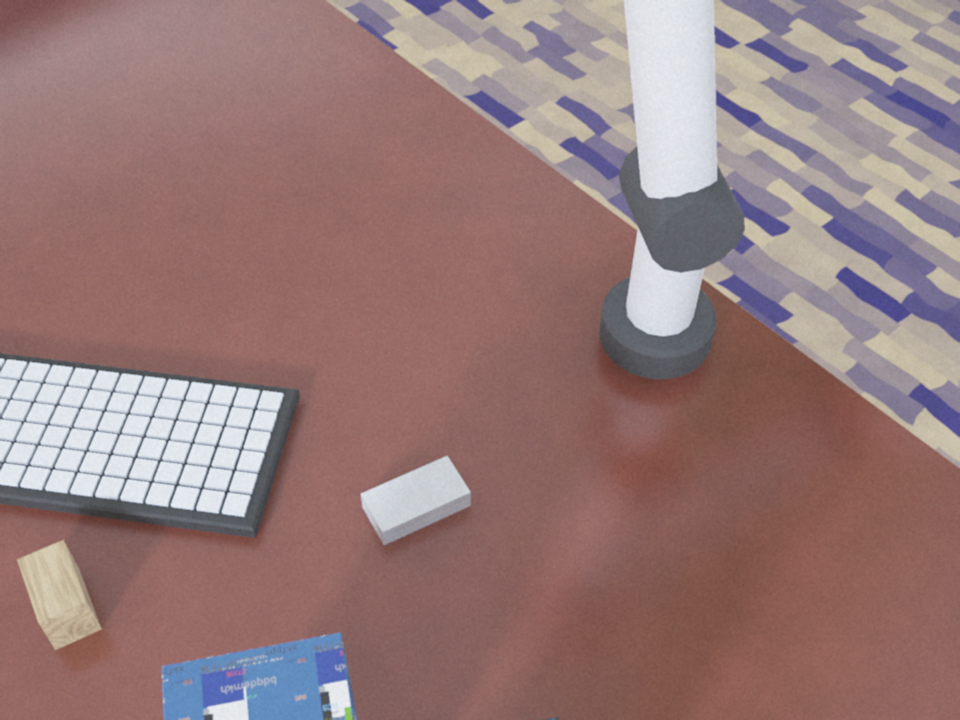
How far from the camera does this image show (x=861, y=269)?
7.393ft

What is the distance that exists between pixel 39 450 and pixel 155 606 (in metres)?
0.16

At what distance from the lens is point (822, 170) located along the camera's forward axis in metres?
2.44

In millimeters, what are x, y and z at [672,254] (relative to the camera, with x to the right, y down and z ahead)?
(138, -75, 825)

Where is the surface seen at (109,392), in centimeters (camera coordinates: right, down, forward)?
(-28.8, 2.5, 89.8)

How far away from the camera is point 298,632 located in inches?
31.05

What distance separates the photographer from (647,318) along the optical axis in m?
0.91

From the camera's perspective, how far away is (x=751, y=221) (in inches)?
92.02

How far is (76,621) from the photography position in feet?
2.52

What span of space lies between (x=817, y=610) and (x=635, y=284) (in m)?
0.28

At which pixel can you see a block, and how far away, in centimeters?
[58,595], 76.1 centimeters

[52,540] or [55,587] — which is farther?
[52,540]

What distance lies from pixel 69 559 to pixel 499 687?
0.989 feet

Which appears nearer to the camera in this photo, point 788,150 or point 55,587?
point 55,587

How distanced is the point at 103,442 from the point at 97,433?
0.01 meters

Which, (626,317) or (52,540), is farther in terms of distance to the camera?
(626,317)

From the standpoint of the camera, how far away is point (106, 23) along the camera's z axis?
1238 mm

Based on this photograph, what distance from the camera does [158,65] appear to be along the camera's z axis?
1.19 metres
